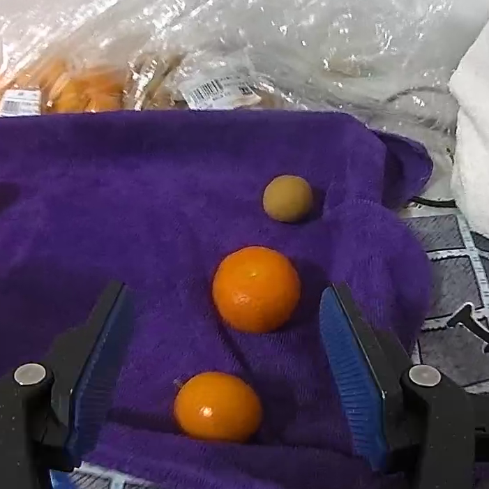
Query: Once the photo is flipped left to right, which side of the frame holds the purple towel at (142, 200), right or left?
Result: Right.
Query: To get the purple towel at (142, 200) more centred, should the arm rotate the camera a bit left?
Result: Yes.
